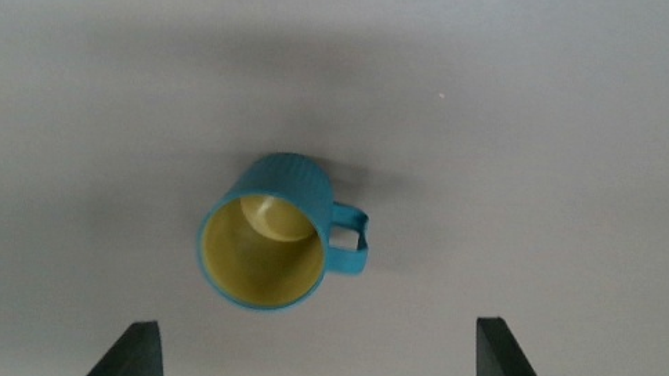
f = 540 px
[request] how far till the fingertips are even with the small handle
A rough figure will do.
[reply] 19 centimetres
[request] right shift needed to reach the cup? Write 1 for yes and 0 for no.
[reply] 0
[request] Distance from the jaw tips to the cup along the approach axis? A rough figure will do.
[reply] 24 centimetres
